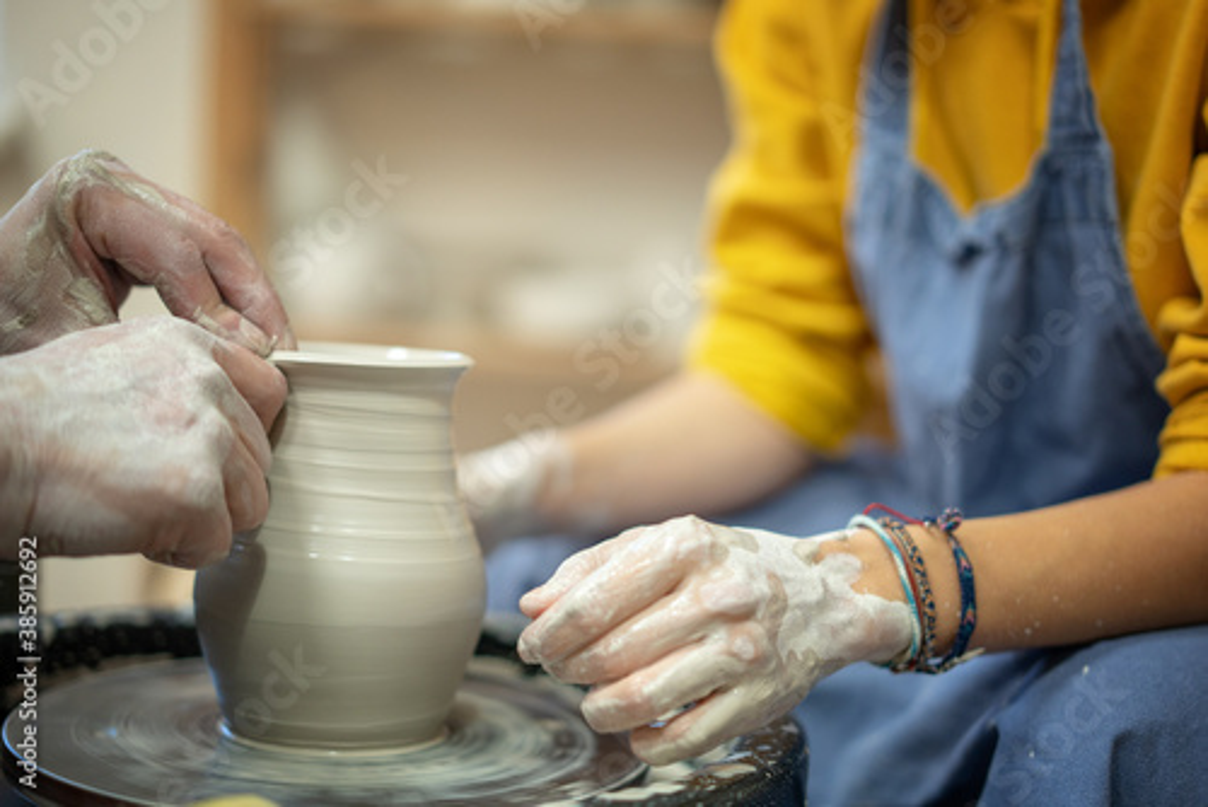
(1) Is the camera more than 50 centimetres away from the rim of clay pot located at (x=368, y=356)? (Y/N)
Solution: Y.
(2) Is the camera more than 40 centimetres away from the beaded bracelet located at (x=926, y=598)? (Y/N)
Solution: Y.
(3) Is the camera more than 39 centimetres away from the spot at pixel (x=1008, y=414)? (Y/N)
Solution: Y.
